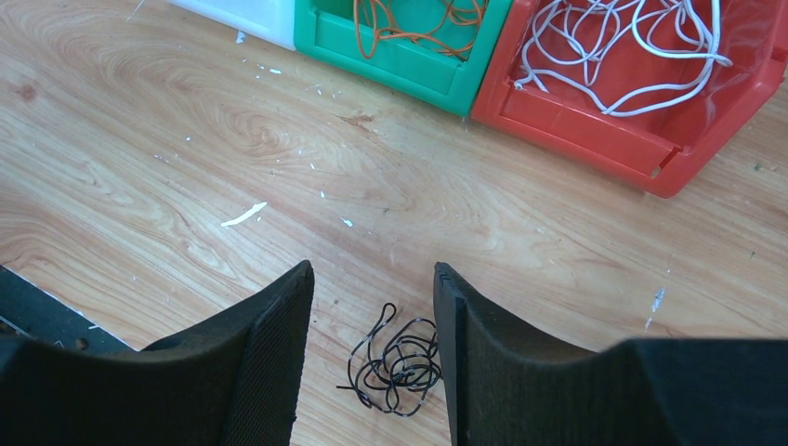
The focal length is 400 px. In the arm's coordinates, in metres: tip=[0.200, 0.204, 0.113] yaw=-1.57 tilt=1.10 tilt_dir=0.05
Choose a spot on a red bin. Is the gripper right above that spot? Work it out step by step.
Red bin: at (652, 148)
Spot straight below the gripper: (397, 289)
Offset right in the picture ≈ 0.138 m
Offset up in the picture ≈ 0.068 m
Picture right, in the arm's axes = (cos(yaw), sin(yaw)) = (cos(-1.57), sin(-1.57)) = (0.001, -1.000)
Picture up, in the arm's axes = (-sin(yaw), cos(yaw)) = (1.000, 0.001)
Move = offset right × picture right + offset up × picture up = 0.138 × (0.001, -1.000) + 0.068 × (1.000, 0.001) = (0.068, -0.138) m
New position = tip + move = (0.200, 0.204) + (0.068, -0.138) = (0.268, 0.066) m
Distance to move = √(0.068² + (-0.138)²) = 0.154 m
Lined up (within 0.02 m)? 0.154 ≥ 0.02, so no
